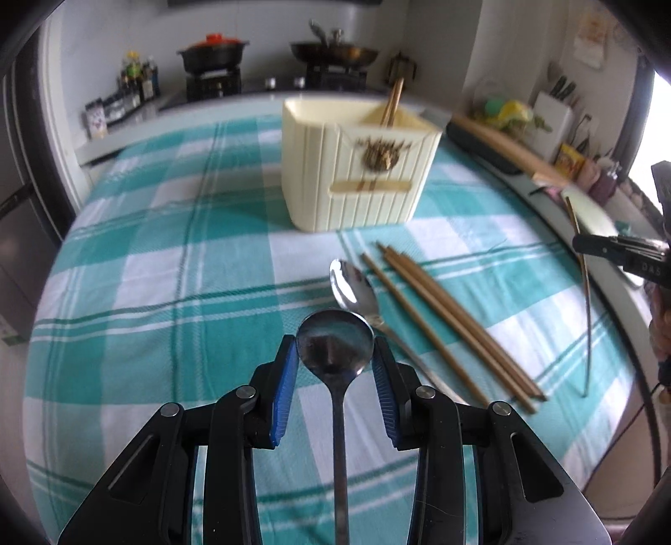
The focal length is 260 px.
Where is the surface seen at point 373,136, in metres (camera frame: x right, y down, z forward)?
(0.037, -0.129, 0.209)

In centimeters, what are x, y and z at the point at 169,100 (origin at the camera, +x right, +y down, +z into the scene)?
(-54.4, -58.8, 57.6)

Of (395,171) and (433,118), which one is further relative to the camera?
(433,118)

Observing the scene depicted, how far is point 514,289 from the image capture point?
0.880 ft

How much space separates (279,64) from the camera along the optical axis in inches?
32.39

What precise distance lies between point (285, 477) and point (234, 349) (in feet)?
0.35

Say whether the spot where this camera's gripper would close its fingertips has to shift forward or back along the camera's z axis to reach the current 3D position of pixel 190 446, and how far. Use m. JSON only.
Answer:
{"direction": "back", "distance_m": 0.074}

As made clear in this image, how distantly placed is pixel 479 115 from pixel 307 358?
40.20 inches

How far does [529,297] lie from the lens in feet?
0.86

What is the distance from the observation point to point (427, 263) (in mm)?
277

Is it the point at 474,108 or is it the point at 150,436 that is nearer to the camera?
the point at 150,436

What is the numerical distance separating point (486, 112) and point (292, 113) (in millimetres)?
853

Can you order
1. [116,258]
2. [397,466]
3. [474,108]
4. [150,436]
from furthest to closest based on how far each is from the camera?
[474,108] → [116,258] → [397,466] → [150,436]

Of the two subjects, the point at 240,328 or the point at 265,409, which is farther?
the point at 240,328

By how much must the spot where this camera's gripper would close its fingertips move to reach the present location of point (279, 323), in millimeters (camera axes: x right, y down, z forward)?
(-45, 3, 81)

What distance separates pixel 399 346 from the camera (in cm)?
20.7

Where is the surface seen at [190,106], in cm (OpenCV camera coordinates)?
(-37.3, -44.6, 48.9)

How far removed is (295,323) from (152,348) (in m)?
0.13

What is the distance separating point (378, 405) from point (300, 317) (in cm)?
9.6

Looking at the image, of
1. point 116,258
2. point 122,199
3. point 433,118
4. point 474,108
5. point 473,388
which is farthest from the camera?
point 474,108

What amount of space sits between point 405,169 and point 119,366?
0.34 meters

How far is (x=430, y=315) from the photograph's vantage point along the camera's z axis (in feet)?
0.76

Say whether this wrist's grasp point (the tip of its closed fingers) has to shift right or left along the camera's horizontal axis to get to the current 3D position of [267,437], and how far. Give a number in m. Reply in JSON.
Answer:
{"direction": "left", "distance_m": 0.018}

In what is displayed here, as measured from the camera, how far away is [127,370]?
15.7 centimetres

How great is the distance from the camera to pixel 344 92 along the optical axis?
0.63 meters

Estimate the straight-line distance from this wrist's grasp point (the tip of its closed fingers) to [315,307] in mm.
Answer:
96

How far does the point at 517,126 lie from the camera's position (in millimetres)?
614
